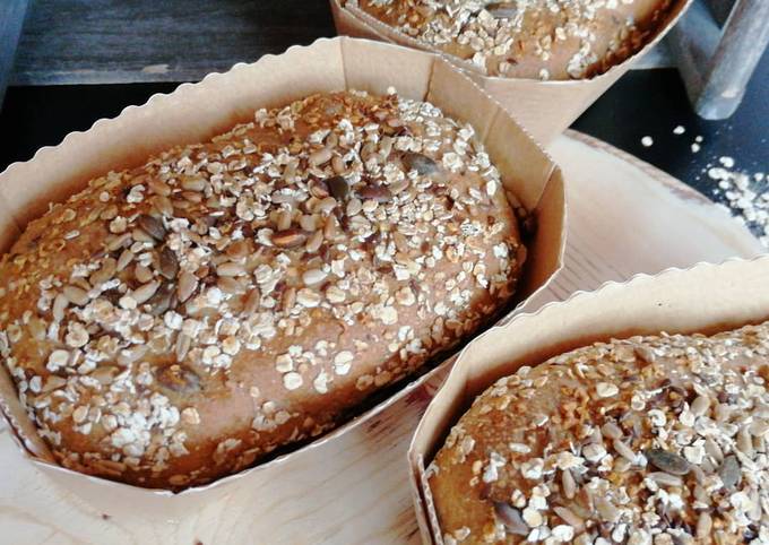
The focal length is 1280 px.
[INFO] the pumpkin seed at (667,461) z-depth: 13 inches
